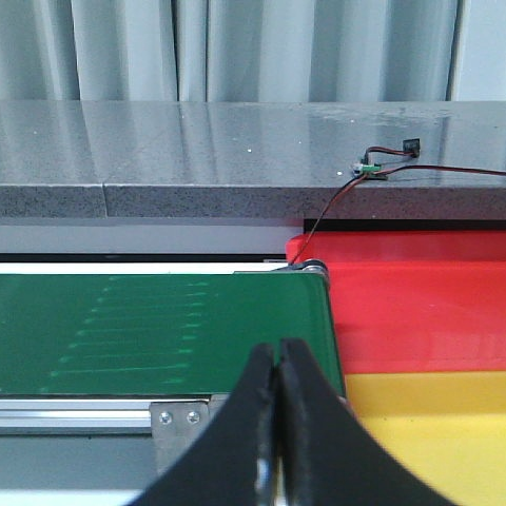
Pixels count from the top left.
In 3D, how far are the fingertips from the red tray at pixel (447, 306)?
A. 73.6 inches
B. 35.0 inches
C. 16.6 inches
D. 154.7 inches
C. 16.6 inches
